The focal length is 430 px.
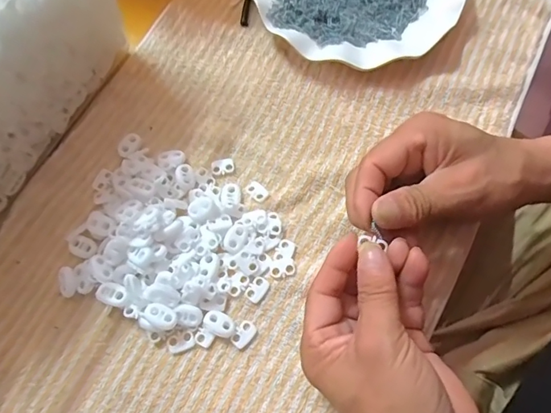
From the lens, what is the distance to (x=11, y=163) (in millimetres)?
312

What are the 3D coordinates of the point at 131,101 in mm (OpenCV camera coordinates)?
(-124, -90, 373)

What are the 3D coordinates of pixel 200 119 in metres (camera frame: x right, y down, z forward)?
(-0.063, -0.073, 0.366)

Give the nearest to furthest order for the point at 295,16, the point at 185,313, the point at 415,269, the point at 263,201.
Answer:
the point at 415,269
the point at 185,313
the point at 263,201
the point at 295,16

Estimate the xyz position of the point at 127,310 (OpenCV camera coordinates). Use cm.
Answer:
(-10.3, 7.2, 30.0)

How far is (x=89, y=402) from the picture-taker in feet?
0.961

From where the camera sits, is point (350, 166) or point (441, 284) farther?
point (350, 166)

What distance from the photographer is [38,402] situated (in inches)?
11.55

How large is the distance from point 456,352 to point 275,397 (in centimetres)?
18.2

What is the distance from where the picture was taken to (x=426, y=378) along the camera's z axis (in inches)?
8.57

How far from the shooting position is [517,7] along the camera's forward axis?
39.4cm

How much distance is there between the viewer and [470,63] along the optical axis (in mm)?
369

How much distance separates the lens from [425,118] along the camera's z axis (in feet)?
0.884

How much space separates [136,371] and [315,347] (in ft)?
0.431

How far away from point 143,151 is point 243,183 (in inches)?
3.36

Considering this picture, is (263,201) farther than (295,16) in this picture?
No

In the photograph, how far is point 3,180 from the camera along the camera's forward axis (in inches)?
12.35

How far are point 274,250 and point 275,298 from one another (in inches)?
1.38

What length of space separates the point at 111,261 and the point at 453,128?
0.248 meters

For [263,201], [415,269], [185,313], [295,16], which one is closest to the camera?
[415,269]

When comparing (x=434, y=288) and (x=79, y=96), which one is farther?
(x=79, y=96)

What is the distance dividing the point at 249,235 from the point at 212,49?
180mm

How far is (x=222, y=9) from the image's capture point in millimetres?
404
